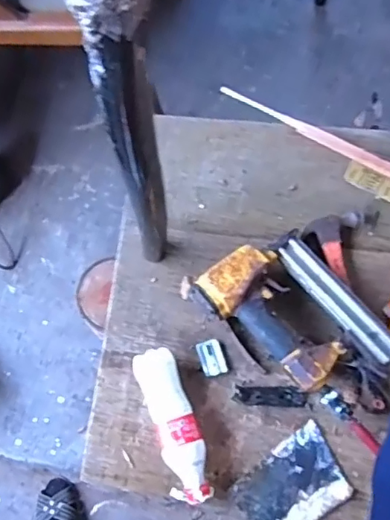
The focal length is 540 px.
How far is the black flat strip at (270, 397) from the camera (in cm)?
70.9
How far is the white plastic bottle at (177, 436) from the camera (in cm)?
69.2
